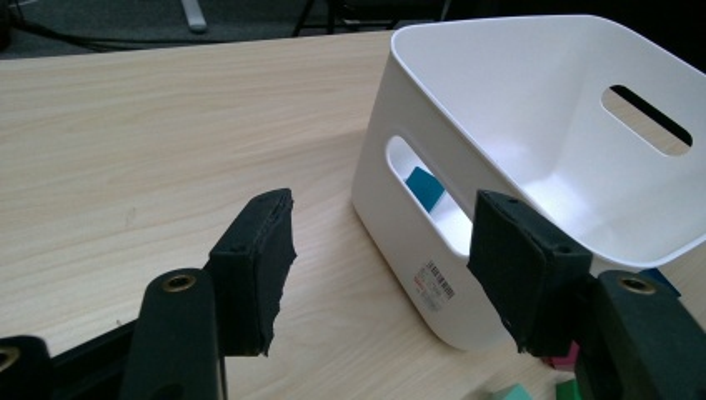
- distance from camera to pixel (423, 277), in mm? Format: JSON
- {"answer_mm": 235}
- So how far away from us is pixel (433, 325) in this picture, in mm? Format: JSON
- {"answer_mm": 248}
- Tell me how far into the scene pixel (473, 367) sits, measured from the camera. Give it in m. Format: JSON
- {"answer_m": 0.251}
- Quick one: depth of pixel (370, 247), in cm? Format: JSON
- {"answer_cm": 29.4}
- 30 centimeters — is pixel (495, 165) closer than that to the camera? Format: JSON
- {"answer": true}
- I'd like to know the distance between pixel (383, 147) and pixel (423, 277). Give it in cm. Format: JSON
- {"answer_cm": 8.8}
